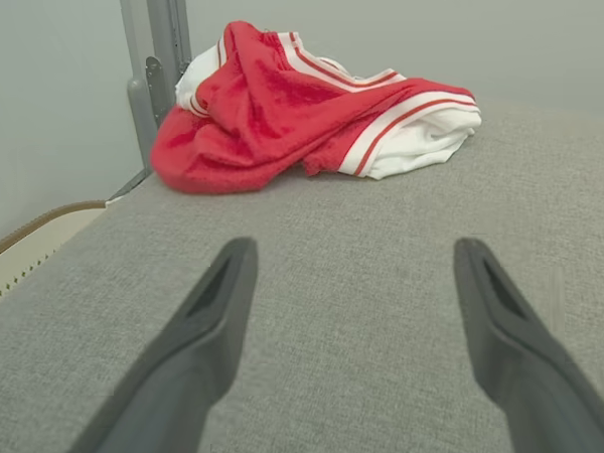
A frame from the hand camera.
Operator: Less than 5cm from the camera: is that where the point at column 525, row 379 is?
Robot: Nope
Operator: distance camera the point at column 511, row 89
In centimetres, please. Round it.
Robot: ~78cm
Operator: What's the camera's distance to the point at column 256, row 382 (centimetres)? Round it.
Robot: ~23cm
